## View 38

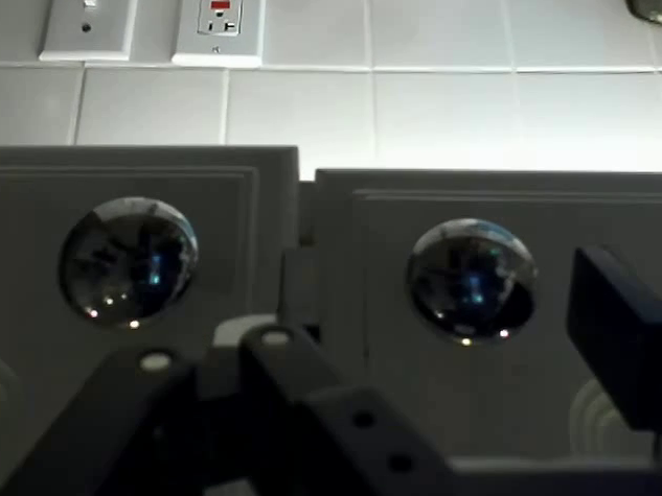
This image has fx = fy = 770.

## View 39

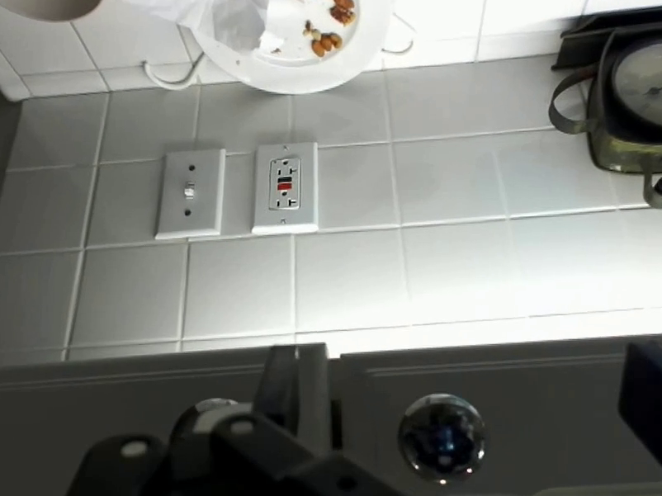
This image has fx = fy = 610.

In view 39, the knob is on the right.
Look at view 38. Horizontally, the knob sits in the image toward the left.
